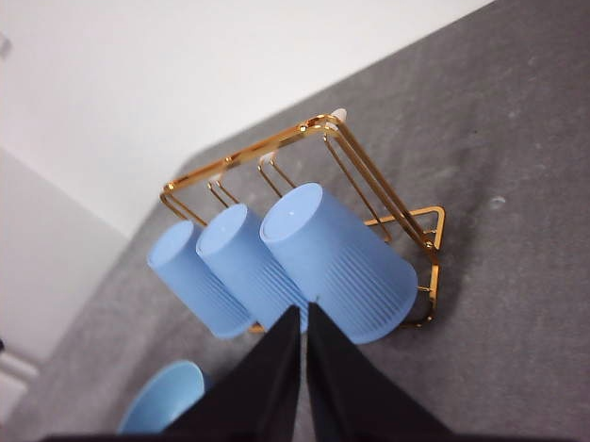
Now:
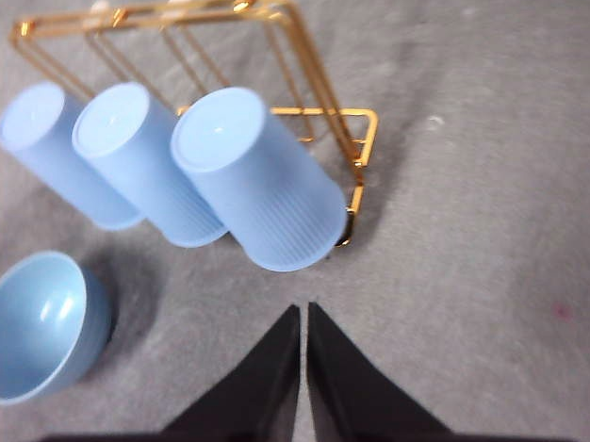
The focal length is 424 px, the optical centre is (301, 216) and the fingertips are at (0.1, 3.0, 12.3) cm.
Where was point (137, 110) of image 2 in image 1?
[239, 218]
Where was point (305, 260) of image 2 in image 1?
[383, 327]
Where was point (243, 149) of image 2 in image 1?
[307, 218]
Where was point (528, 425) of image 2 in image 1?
out of view
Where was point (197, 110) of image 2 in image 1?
[278, 205]
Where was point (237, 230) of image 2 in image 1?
[315, 297]
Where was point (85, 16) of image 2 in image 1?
[207, 169]
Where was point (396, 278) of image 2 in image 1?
[482, 343]
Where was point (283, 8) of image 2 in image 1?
[332, 123]
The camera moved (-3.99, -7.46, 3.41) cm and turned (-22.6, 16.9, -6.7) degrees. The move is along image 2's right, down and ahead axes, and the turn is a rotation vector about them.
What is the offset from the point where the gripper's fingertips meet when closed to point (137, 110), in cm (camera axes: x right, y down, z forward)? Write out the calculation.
Same point in image 1: (239, 218)
Lens distortion: small
Without the rotation = (239, 218) rotated by (22.6, -16.9, 6.7) degrees = (99, 15)
Shift in y = 15 - 110 = -95 px
Pixels from centre = 15 - 216 = -201 px
Depth = (focal length * move down - pixels from centre * move ahead) / shift = (424 * (-7.46) - (-201) * 3.41) / (-95) = (-3163.04 - (-685.41)) / (-95) = -2477.63 / (-95) = 26.1 cm
Right of the camera = (x - centre x) * depth / focal length = (137 - 301) * 26.1 / 424 = -10.1 cm
Down from the camera = (y - centre y) * depth / focal length = (110 - 216) * 26.1 / 424 = -6.5 cm
Offset = (right, down, depth) - fingertips = (-10.1, -6.5, 26.1) - (0.1, 3.0, 12.3) = (-10.2, -9.5, 13.8) cm
Would the fingertips close on that exact spot? no
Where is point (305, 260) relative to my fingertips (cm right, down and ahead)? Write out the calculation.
Same point in image 1: (383, 327)
Lens distortion: small
Without the rotation = (383, 327) rotated by (22.6, -16.9, 6.7) degrees = (252, 157)
Shift in y = 157 - 260 = -103 px
Pixels from centre = 157 - 216 = -59 px
Depth = (focal length * move down - pixels from centre * move ahead) / shift = (424 * (-7.46) - (-59) * 3.41) / (-103) = (-3163.04 - (-201.19)) / (-103) = -2961.85 / (-103) = 28.8 cm
Right of the camera = (x - centre x) * depth / focal length = (305 - 301) * 28.8 / 424 = 0.3 cm
Down from the camera = (y - centre y) * depth / focal length = (260 - 216) * 28.8 / 424 = 3.0 cm
Offset = (right, down, depth) - fingertips = (0.3, 3.0, 28.8) - (0.1, 3.0, 12.3) = (0.2, 0.0, 16.5) cm
Would the fingertips close on that exact spot? no
